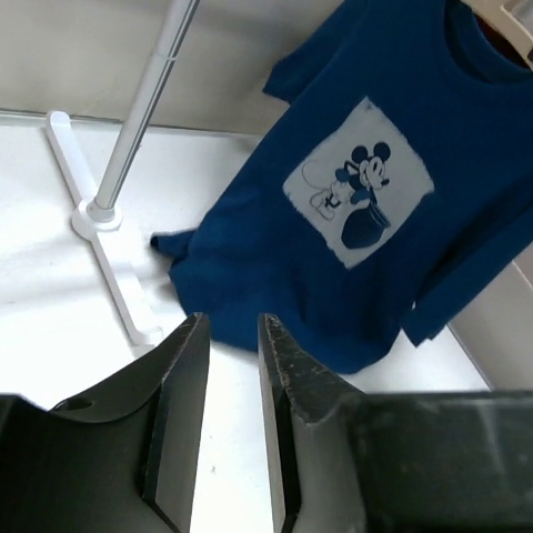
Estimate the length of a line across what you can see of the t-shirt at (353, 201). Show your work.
Real span ≈ 47.7 cm
Opposite edges: (214, 337), (503, 57)
Span in pixels = √((503 − 214)² + (337 − 57)²) = 402 px
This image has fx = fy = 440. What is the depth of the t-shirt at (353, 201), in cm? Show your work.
Distance from the camera = focal length × real span / span in pixels = 440 × 47.7 / 402 = 52.2 cm
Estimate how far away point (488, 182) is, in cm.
52.6
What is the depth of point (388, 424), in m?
0.032
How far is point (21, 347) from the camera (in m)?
0.439
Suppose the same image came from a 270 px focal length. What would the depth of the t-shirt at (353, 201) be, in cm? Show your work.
Distance from the camera = focal length × real span / span in pixels = 270 × 47.7 / 402 = 32.0 cm
